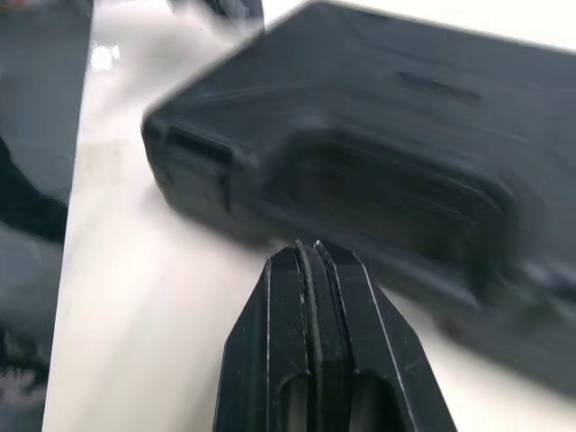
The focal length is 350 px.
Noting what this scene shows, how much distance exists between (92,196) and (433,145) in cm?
18.4

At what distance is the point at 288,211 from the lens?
0.143m

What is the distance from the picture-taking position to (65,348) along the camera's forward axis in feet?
0.474

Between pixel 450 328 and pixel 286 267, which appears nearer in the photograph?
pixel 286 267

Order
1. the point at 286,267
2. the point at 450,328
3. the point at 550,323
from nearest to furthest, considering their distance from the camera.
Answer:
the point at 286,267 → the point at 550,323 → the point at 450,328

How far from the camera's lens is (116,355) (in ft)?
0.468

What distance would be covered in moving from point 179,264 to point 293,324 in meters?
0.122

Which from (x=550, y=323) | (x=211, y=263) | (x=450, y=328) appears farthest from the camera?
(x=211, y=263)

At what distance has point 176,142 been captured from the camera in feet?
0.507

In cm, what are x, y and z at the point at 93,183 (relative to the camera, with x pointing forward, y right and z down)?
(21.2, -11.8, -2.1)

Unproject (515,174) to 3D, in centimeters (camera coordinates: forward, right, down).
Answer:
(12.8, 8.3, -1.6)

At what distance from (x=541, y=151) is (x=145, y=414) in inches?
7.09

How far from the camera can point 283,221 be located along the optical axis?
144 mm

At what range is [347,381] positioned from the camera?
57 millimetres

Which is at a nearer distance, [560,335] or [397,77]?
[560,335]

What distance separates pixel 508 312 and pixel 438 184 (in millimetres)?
51

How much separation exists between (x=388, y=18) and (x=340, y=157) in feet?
0.432

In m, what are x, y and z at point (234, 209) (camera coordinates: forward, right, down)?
(0.157, -0.024, -0.004)

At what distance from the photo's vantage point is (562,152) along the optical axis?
0.135 meters

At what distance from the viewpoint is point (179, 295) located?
160 mm

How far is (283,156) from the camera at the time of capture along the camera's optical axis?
0.148 metres

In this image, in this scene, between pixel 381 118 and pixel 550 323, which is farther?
pixel 381 118
